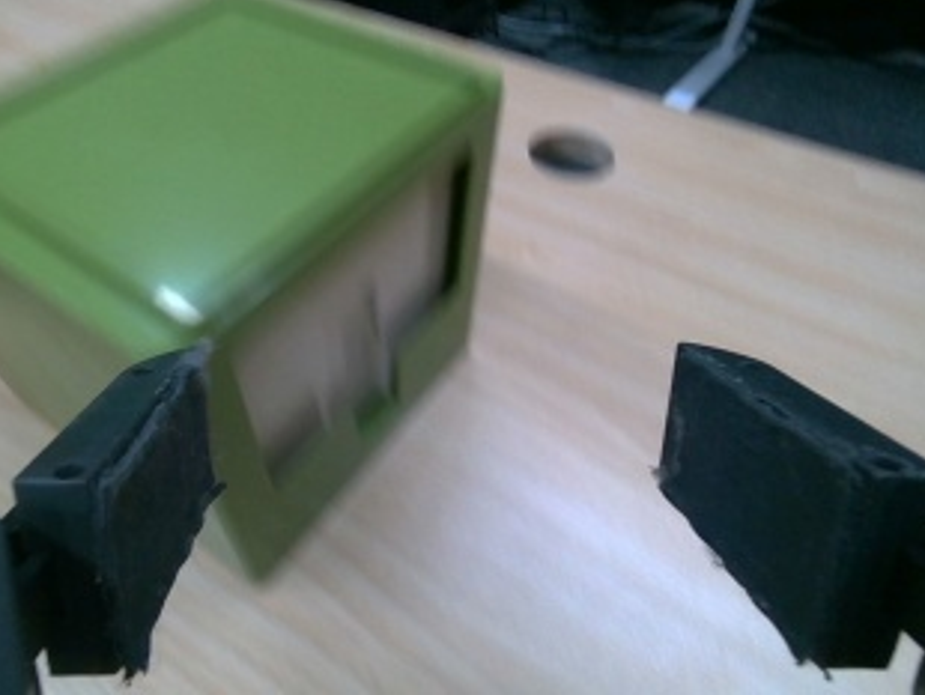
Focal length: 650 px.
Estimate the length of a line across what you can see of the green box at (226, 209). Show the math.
Actual span: about 17.5 cm
Edge pixels: (61, 68), (429, 382)
Span in pixels = sqrt((429 - 61)^2 + (382 - 68)^2) = 484 px
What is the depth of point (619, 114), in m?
0.413
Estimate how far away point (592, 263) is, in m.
0.324
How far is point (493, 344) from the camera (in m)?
0.292
